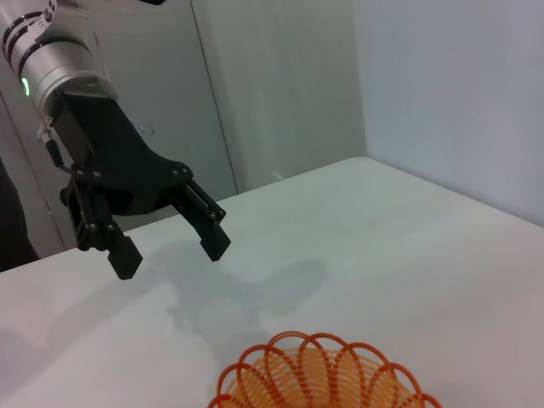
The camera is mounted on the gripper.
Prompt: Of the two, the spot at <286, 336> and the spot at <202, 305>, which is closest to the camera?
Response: the spot at <286, 336>

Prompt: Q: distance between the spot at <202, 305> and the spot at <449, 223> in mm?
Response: 306 mm

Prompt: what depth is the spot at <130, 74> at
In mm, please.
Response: 1771 mm

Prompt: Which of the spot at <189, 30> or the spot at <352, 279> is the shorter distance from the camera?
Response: the spot at <352, 279>

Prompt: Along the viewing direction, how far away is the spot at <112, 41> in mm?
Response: 1705 mm

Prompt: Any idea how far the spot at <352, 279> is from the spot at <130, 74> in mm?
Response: 1460 mm

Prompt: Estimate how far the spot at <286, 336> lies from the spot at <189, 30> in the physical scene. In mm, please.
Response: 1606 mm

